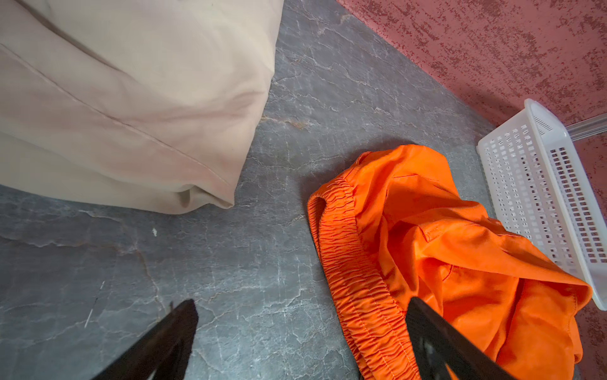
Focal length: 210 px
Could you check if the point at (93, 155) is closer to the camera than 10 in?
Yep.
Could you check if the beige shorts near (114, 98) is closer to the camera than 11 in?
Yep.
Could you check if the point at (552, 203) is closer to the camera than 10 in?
Nope.
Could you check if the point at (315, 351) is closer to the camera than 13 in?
Yep.
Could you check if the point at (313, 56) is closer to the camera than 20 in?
Yep.
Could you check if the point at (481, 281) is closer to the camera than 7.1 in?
Nope.
